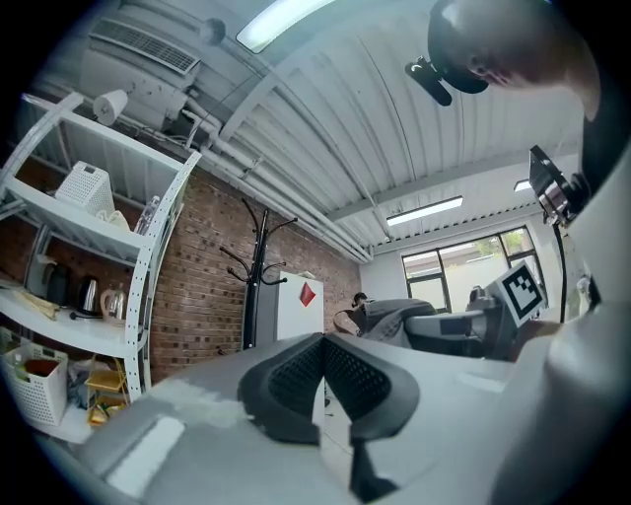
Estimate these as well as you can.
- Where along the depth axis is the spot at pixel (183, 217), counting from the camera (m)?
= 1.002
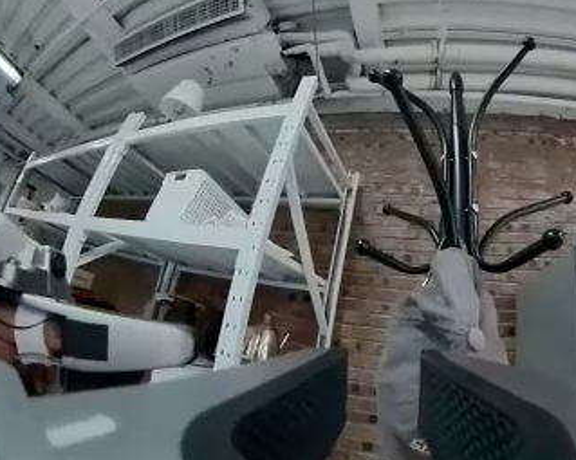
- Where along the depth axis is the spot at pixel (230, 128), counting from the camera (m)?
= 0.983
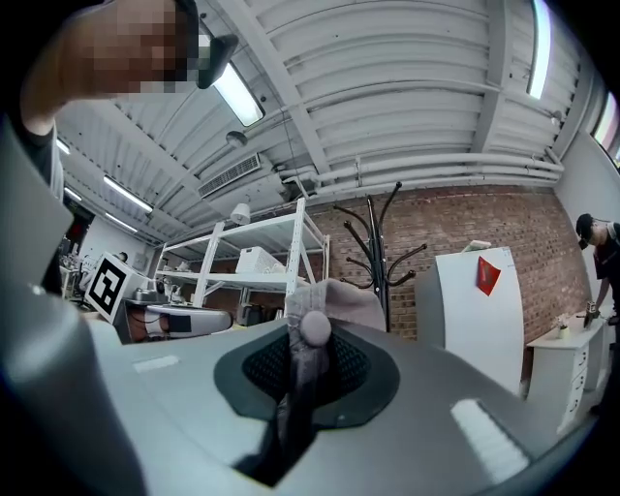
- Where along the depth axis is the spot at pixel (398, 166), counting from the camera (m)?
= 1.161
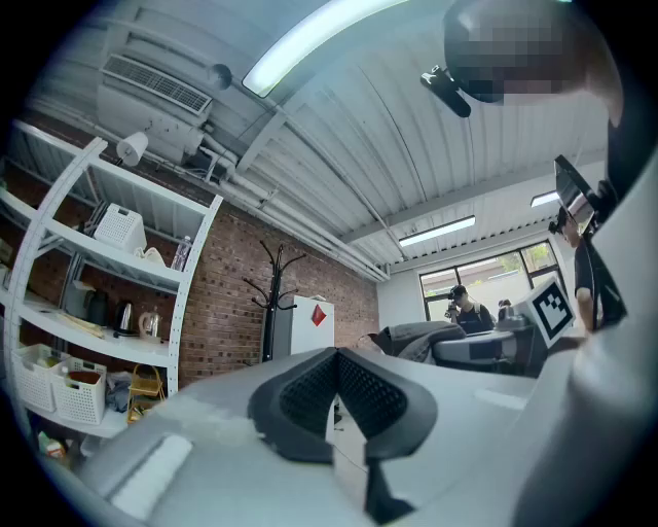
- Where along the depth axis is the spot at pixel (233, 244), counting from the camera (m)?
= 1.480
